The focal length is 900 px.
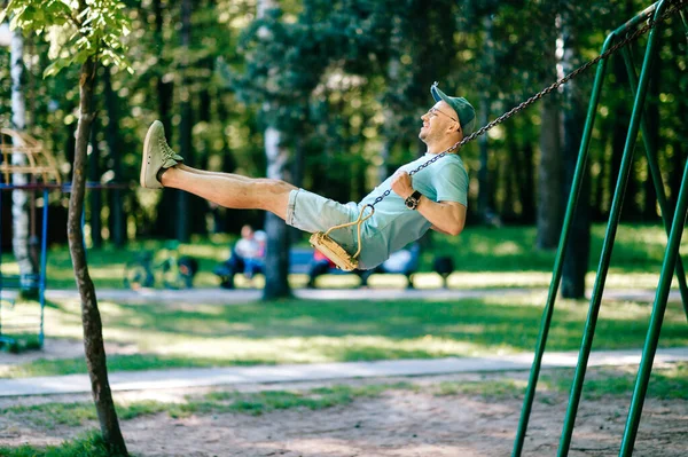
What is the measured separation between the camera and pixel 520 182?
134 feet

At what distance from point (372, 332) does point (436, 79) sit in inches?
182

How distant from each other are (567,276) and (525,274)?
5376 millimetres

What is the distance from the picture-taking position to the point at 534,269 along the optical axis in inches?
863

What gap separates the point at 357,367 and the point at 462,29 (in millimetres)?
6050

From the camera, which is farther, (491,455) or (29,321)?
(29,321)

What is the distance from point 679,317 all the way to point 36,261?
10.4 metres

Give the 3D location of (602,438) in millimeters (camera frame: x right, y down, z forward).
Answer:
(2049, 1663, 7172)

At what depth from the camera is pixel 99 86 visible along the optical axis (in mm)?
25766

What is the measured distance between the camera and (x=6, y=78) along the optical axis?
13.6 m

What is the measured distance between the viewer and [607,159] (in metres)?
37.3

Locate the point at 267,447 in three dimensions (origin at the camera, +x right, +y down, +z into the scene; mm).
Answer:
(-580, 1666, 6883)

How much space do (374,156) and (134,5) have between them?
72.3 ft

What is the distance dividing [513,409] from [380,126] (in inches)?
331

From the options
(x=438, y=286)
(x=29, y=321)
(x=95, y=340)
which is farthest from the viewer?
(x=438, y=286)

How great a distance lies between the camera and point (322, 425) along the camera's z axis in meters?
7.59

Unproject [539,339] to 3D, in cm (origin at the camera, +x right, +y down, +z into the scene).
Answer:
(131, 75, 607)

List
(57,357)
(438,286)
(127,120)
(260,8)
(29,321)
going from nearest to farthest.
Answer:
1. (57,357)
2. (29,321)
3. (260,8)
4. (438,286)
5. (127,120)

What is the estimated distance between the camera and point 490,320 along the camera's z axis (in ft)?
45.8

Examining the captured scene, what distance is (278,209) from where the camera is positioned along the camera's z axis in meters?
5.52

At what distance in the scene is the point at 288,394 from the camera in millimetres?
8656

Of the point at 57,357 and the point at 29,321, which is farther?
the point at 29,321

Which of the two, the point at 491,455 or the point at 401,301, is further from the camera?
the point at 401,301
